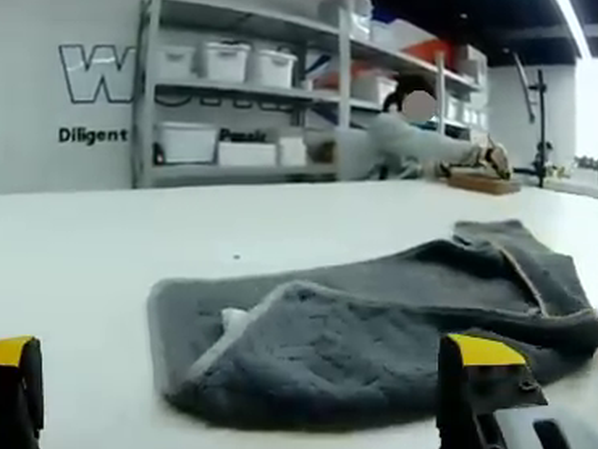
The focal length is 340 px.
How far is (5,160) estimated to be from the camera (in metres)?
1.704

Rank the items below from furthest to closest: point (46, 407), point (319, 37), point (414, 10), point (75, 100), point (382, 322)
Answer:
1. point (414, 10)
2. point (319, 37)
3. point (75, 100)
4. point (382, 322)
5. point (46, 407)

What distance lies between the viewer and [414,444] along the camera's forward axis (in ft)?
0.495

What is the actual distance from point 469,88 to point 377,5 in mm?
1739

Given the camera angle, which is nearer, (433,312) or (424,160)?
(433,312)

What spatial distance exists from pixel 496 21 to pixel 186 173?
4526 millimetres

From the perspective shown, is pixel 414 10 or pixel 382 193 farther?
pixel 414 10

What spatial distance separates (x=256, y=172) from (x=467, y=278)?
214.0 cm

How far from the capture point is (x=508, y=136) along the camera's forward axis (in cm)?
507.5

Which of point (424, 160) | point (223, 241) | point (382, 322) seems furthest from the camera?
point (424, 160)

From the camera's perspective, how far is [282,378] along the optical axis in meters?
0.170

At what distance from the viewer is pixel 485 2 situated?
306.9 cm

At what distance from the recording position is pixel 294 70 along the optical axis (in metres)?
2.968

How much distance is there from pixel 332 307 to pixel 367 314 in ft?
0.093

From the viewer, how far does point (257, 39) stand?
2682mm

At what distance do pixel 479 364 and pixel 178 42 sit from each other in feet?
9.149

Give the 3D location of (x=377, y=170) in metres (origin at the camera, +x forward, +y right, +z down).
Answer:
(1.746, 0.414, -0.273)

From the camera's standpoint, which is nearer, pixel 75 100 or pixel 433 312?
pixel 433 312

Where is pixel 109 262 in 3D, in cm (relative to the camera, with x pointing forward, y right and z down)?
(36.2, -22.3, 5.0)

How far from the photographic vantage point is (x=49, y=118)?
1864 millimetres

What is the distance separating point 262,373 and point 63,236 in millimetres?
418

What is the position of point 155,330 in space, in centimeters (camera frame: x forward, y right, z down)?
(23.9, -10.6, 8.4)

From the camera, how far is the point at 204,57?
1923 millimetres
